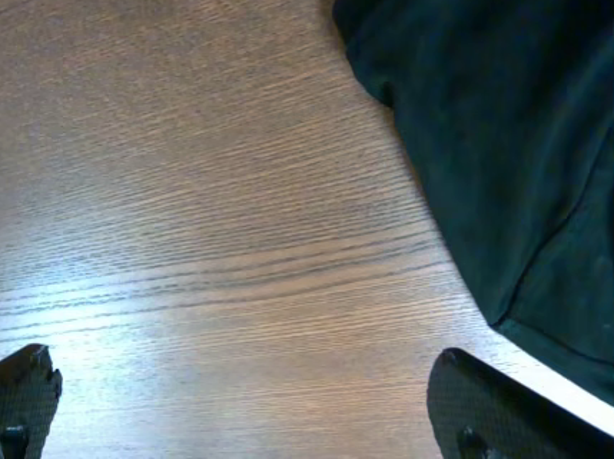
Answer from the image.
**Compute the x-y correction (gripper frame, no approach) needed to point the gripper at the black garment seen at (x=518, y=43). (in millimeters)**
right by 93 mm / up by 55 mm

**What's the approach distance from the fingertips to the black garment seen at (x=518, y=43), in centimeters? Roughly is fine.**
about 9 cm

